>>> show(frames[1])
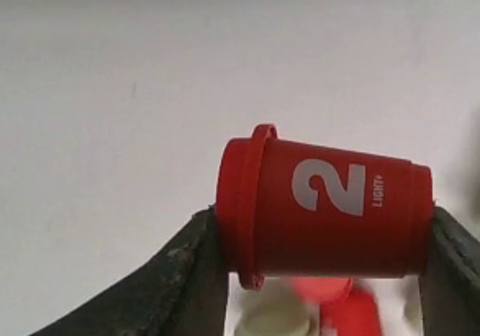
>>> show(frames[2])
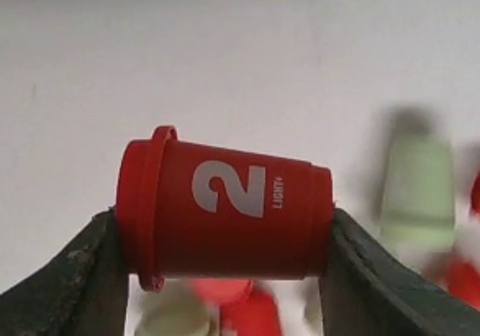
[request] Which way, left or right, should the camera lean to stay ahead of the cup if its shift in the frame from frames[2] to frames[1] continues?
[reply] right
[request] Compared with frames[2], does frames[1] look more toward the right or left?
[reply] left
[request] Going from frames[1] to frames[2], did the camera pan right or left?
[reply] right
